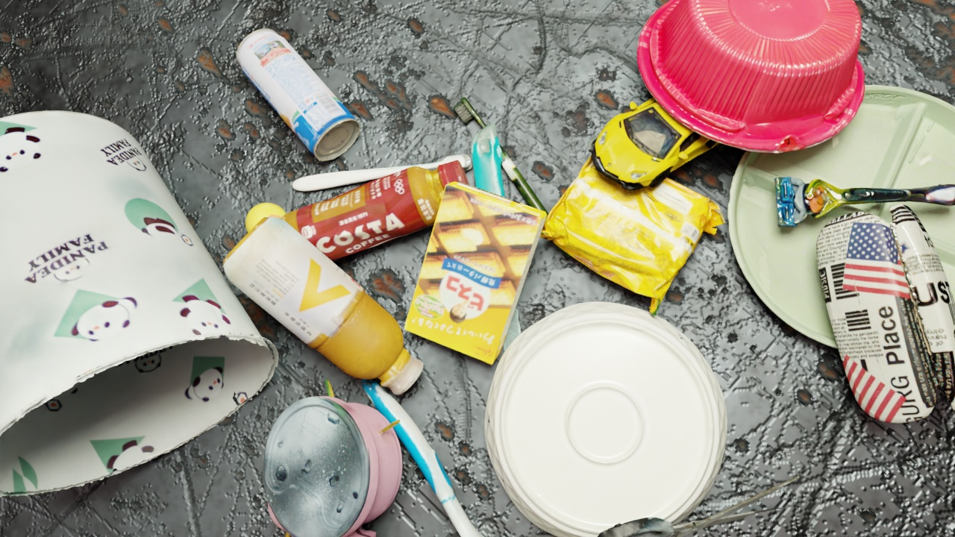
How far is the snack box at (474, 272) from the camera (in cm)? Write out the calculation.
Edges: (498, 195), (449, 348)
Actual span across the line of sight ≈ 14.0 cm
Apparent span = √((498 − 449)² + (348 − 195)²) = 161 px
Focal length ≈ 680 px
Depth = focal length × actual span / apparent span = 680 × 14.0 / 161 = 59.1 cm
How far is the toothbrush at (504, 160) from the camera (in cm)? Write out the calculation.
Edges: (462, 97), (533, 207)
Actual span across the line of sight ≈ 12.1 cm
Apparent span = √((533 − 462)² + (207 − 97)²) = 131 px
Depth = focal length × actual span / apparent span = 680 × 12.1 / 131 = 62.8 cm
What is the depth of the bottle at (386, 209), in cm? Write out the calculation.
Edges: (305, 237), (467, 178)
Actual span across the line of sight ≈ 15.9 cm
Apparent span = √((467 − 305)² + (237 − 178)²) = 172 px
Depth = focal length × actual span / apparent span = 680 × 15.9 / 172 = 62.9 cm
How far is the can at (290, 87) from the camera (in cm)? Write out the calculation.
Edges: (247, 35), (346, 150)
Actual span across the line of sight ≈ 14.8 cm
Apparent span = √((346 − 247)² + (150 − 35)²) = 152 px
Depth = focal length × actual span / apparent span = 680 × 14.8 / 152 = 66.2 cm
